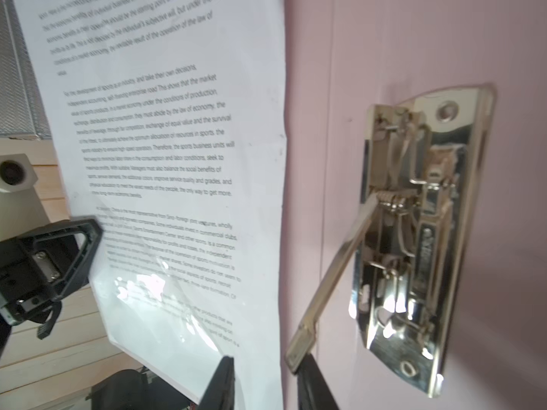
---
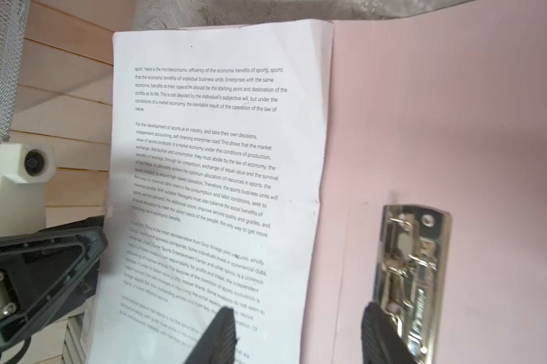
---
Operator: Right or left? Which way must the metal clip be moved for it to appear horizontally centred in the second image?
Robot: Left
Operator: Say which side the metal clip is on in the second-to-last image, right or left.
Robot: Right
